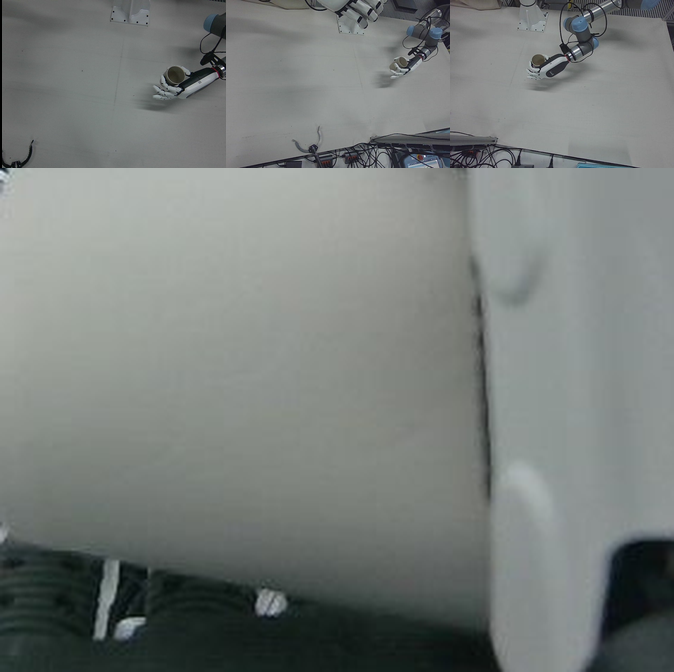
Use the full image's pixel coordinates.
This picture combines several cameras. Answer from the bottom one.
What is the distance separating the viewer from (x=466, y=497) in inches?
4.08

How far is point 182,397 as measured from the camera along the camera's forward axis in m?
0.106

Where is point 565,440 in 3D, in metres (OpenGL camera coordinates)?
(0.016, -0.001, -0.078)

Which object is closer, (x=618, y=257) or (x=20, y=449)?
(x=618, y=257)

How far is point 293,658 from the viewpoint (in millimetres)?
109

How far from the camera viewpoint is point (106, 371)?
10.6cm

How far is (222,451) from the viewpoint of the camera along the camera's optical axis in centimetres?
10.6

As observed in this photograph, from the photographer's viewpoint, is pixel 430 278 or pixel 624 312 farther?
pixel 430 278

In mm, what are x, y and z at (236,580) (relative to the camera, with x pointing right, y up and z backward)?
(-11, -17, -118)

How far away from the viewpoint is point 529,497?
8.1cm

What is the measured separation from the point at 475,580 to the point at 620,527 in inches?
1.19

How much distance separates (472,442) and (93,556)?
0.052m

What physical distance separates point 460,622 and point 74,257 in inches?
2.08

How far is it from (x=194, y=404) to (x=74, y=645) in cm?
2.7

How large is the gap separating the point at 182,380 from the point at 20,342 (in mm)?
17

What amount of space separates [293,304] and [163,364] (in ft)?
0.046

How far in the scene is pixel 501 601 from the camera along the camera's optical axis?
0.285ft

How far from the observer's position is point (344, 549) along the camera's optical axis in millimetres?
109

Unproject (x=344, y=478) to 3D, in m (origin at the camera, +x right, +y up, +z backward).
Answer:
(0.001, -0.005, -0.105)

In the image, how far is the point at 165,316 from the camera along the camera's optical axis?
0.346ft

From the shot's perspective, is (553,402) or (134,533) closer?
(553,402)
